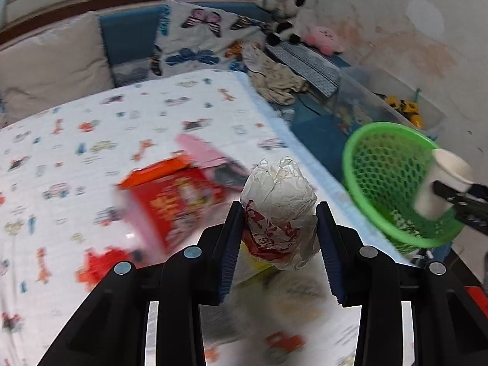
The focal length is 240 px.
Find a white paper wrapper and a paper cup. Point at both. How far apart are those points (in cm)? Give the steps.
White paper wrapper: at (277, 198), depth ≈ 11.7 cm
Paper cup: at (447, 168), depth ≈ 24.0 cm
Gap in the image plane ≈ 21.0 cm
Depth gap = 24.0 − 11.7 = 12.3 cm
Distance = √(gap in the image plane² + depth gap²) = √(21.0² + 12.3²) = 24.3 cm
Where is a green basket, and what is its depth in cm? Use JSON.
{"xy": [387, 158], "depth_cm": 49.9}
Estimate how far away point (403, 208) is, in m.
0.520
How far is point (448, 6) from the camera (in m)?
0.644
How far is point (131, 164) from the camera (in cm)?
30.7
